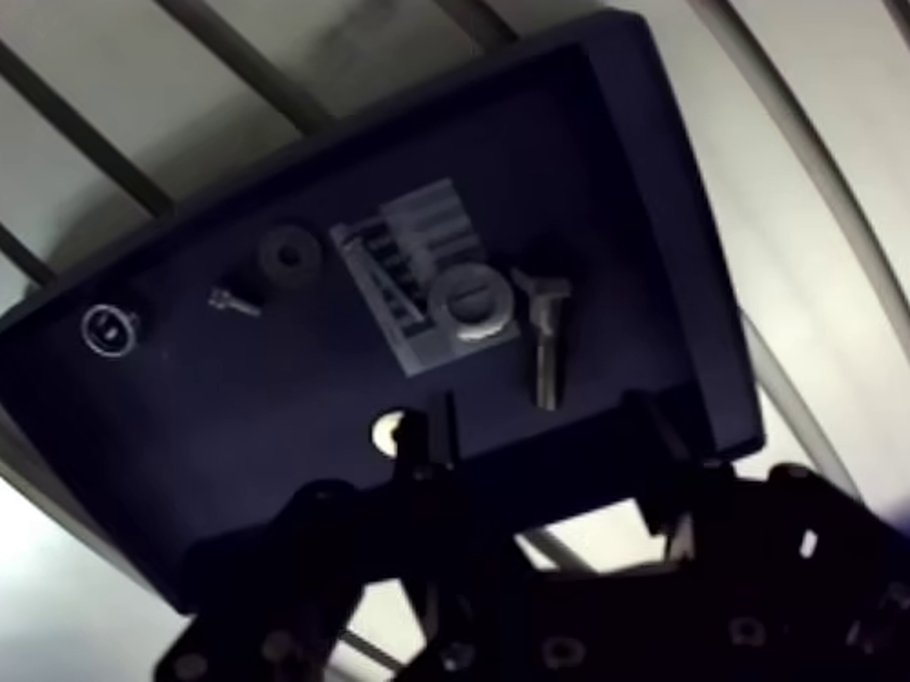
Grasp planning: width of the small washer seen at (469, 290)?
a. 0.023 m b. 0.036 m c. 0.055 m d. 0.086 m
a.
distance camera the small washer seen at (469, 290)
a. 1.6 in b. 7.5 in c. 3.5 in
b.
